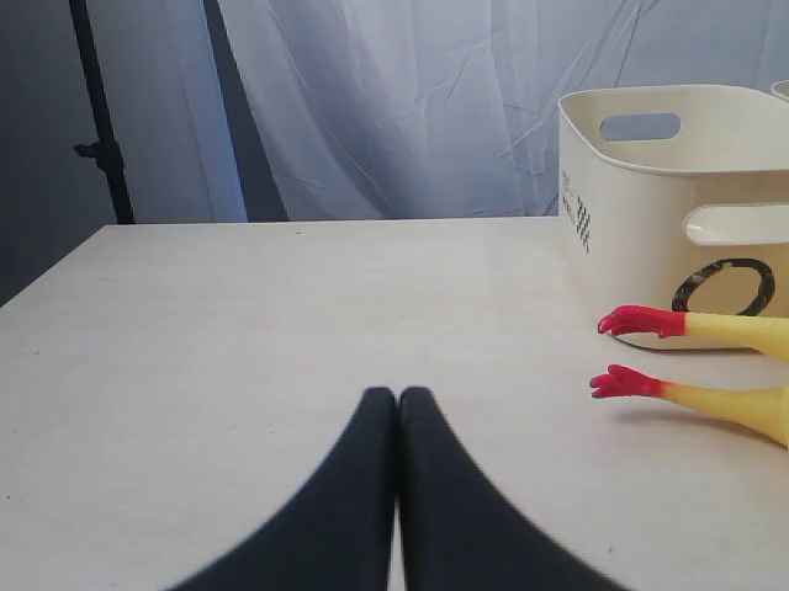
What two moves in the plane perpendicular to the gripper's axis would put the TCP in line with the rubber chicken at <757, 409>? right by 0.206 metres, down by 0.127 metres
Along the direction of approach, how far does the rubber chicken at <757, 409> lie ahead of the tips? about 0.199 metres
